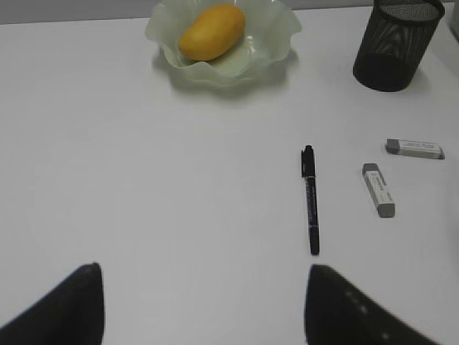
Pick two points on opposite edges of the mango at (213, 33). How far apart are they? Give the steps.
Real size ≈ 6.3 cm
Endpoints: (197, 17), (229, 49)
Apparent size = √((229 − 197)² + (49 − 17)²) = 45 px
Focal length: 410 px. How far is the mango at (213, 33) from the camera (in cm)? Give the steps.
Depth = focal length × real size ÷ apparent size = 410 × 6.3 ÷ 45 = 57.4 cm
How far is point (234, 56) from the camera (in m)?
0.60
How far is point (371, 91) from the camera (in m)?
0.55
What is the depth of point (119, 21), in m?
0.67
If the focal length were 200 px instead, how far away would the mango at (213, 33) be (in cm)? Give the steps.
Depth = focal length × real size ÷ apparent size = 200 × 6.3 ÷ 45 = 28.0 cm
